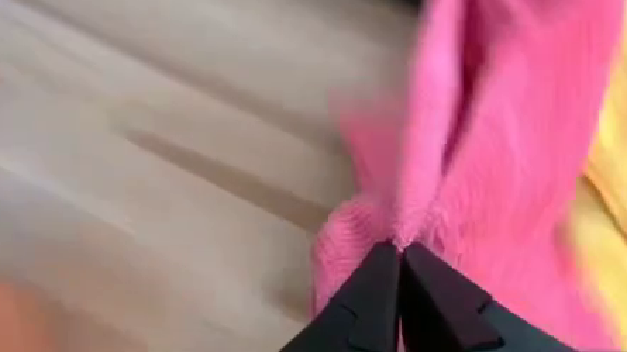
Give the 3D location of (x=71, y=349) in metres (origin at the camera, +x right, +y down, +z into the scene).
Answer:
(-0.127, 0.092, 0.251)

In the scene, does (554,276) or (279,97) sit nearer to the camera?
(554,276)

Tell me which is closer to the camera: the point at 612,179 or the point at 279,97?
the point at 612,179

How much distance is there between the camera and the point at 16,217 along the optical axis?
0.269 meters

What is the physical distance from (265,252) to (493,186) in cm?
12.8

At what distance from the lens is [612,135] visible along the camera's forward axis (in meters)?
0.208

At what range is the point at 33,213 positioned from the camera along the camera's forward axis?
0.268 metres

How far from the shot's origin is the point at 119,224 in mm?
262

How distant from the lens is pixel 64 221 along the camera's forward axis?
266 millimetres

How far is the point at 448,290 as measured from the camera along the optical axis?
76 millimetres

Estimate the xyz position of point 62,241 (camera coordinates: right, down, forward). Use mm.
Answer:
(-137, 36, 264)

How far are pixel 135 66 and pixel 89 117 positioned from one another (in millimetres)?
40

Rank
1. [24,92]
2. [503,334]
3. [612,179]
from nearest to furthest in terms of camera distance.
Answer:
[503,334] → [612,179] → [24,92]

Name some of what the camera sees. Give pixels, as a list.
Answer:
- pink towel (396, 228)

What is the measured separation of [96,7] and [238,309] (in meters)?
0.200

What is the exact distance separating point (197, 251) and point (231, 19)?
0.453 feet

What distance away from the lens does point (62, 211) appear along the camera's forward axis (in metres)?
0.267

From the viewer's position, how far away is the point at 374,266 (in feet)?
0.289
